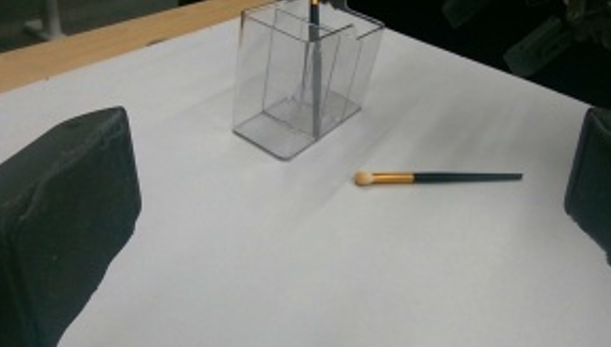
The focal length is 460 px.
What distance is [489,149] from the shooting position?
1.401ft

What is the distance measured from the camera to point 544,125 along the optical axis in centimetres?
48.2

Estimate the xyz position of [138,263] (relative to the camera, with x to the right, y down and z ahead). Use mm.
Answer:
(-95, 51, 268)

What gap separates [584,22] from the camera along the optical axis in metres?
0.276

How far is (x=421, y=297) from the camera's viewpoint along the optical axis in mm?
280

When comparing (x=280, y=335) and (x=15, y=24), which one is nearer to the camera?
(x=280, y=335)

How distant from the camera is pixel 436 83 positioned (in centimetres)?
51.9

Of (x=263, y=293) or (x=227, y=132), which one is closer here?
(x=263, y=293)

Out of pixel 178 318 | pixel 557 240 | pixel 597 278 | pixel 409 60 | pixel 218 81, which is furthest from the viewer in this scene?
pixel 409 60

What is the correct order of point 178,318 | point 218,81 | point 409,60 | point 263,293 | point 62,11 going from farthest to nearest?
point 62,11
point 409,60
point 218,81
point 263,293
point 178,318

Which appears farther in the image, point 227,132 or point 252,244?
point 227,132

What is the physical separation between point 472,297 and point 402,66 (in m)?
0.328

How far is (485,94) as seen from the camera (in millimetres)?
521

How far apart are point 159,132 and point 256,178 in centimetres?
9.1

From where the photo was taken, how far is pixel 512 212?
35.7 cm

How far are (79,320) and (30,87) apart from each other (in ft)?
0.782

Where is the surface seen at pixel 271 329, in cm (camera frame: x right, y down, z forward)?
(-1.8, 8.2, 24.9)

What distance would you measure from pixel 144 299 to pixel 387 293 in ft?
0.452

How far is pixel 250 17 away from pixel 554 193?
290 millimetres

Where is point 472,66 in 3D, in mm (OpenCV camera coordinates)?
(216, -138, 577)

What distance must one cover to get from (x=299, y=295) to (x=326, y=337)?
0.097 feet

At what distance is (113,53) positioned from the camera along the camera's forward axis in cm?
48.6

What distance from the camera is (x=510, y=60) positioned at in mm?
299
